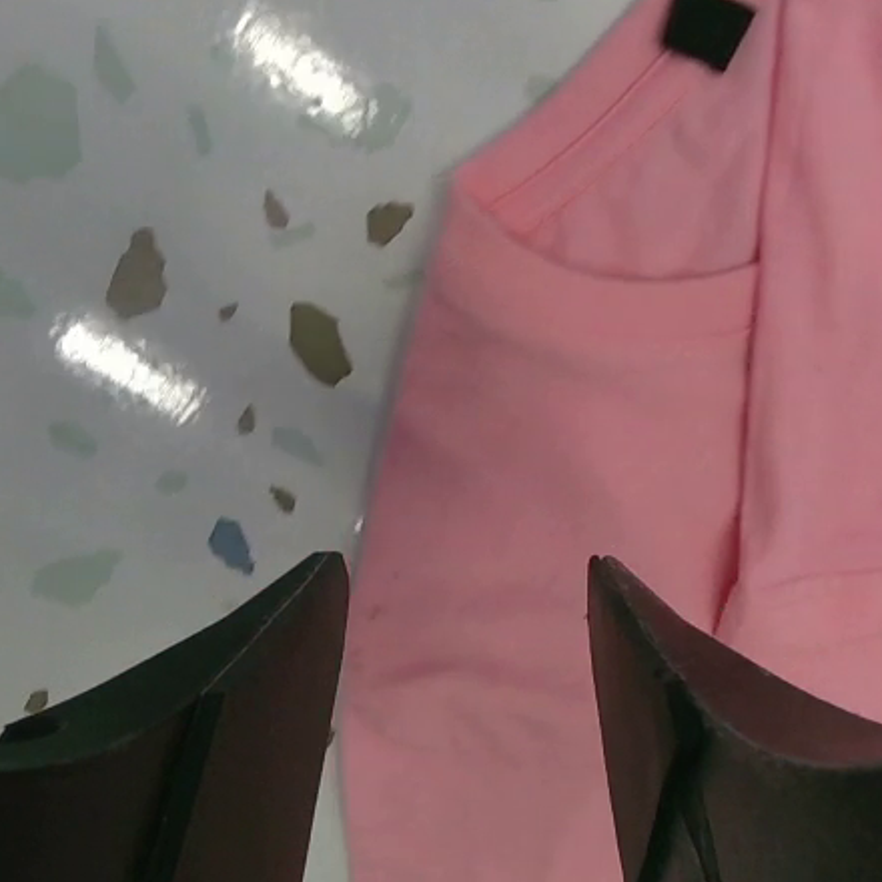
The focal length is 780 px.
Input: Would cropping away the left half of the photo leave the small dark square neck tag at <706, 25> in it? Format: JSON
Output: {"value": "yes"}
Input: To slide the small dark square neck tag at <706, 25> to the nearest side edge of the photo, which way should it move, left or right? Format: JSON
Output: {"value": "right"}
